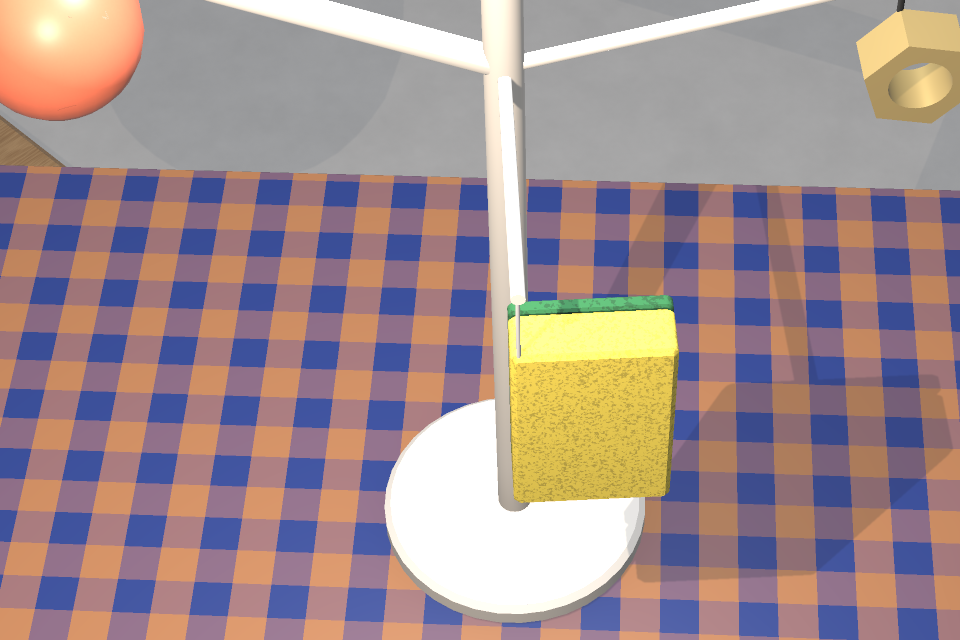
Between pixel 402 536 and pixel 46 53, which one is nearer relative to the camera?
pixel 46 53

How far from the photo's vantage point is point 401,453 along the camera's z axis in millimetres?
1114

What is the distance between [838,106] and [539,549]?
5.143 feet

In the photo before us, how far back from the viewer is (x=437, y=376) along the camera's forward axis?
1157mm

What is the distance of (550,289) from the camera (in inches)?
46.89

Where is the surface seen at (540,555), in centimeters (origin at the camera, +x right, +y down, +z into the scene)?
(2.9, 11.2, 107.2)

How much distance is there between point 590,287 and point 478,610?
0.693 ft

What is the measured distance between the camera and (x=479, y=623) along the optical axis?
41.95 inches

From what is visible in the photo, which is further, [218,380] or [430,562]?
[218,380]

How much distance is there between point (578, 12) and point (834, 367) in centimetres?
155.6

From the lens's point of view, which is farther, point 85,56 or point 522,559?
point 522,559

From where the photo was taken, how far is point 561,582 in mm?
1062

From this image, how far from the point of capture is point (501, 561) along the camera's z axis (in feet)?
3.511

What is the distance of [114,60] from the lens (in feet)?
2.708

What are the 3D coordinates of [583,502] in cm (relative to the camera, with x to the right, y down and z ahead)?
(5.0, 8.8, 109.0)

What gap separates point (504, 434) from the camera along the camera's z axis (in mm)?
1039

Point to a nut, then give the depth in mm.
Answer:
[904, 50], 836 mm

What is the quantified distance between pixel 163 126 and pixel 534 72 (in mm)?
428
